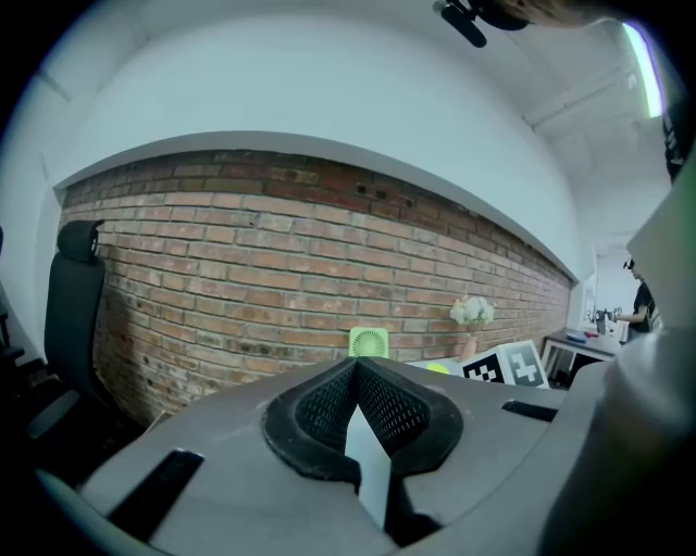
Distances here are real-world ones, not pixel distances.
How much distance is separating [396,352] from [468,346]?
0.323 meters

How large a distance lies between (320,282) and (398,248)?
300mm

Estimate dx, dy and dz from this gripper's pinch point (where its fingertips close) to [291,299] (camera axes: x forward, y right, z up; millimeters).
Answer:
(385, -200, -18)

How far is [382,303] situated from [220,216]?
623 millimetres

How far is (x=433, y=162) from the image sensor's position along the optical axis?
17.53 inches

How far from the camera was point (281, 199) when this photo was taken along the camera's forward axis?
0.482m

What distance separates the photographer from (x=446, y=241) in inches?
24.68

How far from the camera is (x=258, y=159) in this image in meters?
0.456

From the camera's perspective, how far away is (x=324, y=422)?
0.071 m

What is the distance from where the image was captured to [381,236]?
0.560 metres

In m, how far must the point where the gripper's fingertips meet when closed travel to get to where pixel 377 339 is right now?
0.450

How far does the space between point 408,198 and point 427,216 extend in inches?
4.26

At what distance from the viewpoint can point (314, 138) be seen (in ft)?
1.215

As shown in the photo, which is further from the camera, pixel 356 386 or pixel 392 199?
pixel 392 199

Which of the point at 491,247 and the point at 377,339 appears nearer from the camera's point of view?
the point at 377,339

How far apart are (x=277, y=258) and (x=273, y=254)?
20 millimetres

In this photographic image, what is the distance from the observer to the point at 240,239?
0.456m

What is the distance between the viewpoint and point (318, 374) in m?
0.085

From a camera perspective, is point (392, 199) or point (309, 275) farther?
point (392, 199)

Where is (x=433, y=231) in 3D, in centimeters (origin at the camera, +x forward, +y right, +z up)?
(61.1, 31.9, 17.9)

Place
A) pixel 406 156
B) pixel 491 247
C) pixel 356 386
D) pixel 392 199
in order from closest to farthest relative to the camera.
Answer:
1. pixel 356 386
2. pixel 406 156
3. pixel 392 199
4. pixel 491 247

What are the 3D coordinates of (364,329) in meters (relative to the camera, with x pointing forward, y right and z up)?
(0.527, 0.038, -0.175)

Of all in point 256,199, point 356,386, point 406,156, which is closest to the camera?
point 356,386

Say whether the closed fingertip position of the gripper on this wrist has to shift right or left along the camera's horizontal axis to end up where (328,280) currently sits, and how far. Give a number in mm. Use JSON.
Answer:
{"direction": "left", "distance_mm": 86}

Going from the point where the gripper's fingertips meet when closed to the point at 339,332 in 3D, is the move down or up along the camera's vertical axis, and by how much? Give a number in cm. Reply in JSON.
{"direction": "down", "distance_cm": 13.4}

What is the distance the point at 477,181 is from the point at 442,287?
0.446m

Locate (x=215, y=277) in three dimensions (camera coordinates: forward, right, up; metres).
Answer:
(0.437, -0.438, -0.003)
